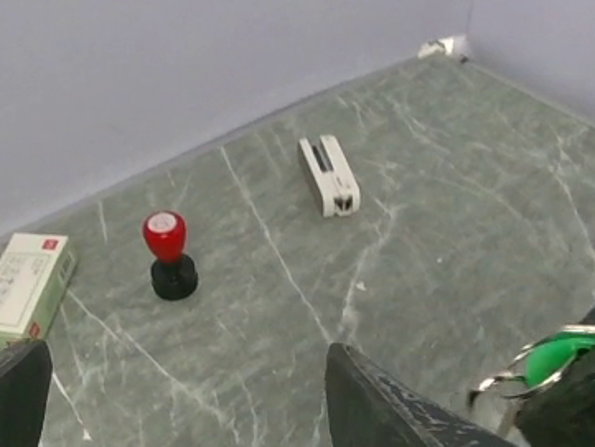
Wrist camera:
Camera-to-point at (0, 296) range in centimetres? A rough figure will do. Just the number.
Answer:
51
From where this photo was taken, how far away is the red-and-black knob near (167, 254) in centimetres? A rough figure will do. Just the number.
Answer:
53
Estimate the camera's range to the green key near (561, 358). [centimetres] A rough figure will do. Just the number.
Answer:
12
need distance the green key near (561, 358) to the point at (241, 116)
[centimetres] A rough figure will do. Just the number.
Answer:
67
